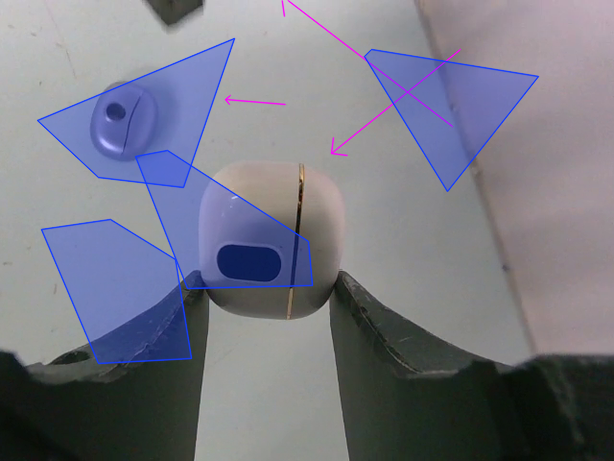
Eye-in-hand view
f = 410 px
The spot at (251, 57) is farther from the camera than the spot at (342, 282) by 26.2cm.
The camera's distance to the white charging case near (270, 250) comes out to 11.9cm.
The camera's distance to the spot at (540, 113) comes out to 45.6cm.
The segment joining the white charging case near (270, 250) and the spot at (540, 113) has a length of 44.3cm.
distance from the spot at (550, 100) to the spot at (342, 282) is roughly 42.1cm
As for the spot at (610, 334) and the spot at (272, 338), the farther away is the spot at (610, 334).
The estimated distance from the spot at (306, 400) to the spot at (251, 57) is 32.7cm.
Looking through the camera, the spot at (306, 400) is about 38.1cm away.
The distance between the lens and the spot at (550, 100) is 44.4cm.
